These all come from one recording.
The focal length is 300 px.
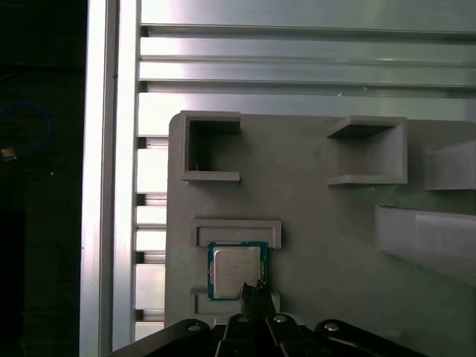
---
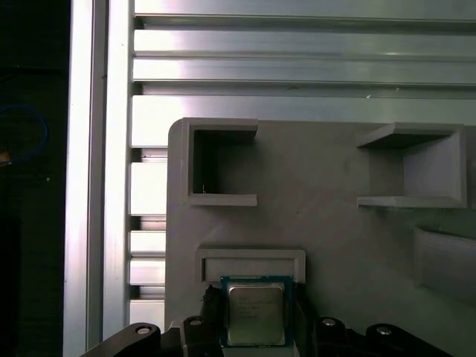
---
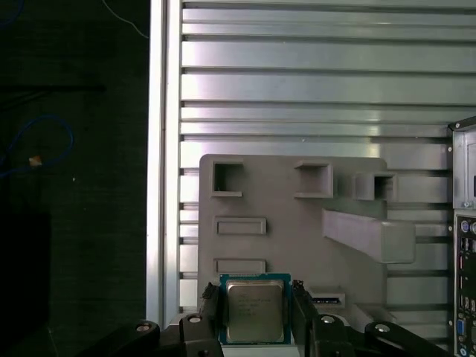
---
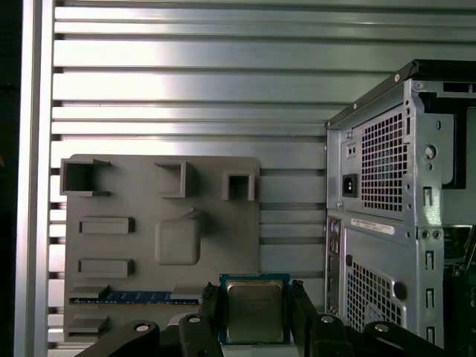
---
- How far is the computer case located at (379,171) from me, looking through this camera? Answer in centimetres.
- approximately 24.7 cm
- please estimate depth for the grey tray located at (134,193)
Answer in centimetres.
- approximately 33.2 cm
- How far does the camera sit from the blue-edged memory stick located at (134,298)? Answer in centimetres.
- approximately 31.3 cm
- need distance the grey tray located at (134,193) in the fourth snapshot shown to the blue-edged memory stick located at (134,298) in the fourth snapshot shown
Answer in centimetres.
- approximately 11.4 cm
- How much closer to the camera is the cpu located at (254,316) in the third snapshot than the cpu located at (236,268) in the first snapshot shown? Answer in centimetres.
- 3.5 cm
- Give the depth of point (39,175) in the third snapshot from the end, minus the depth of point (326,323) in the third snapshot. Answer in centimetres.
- 90.3 cm
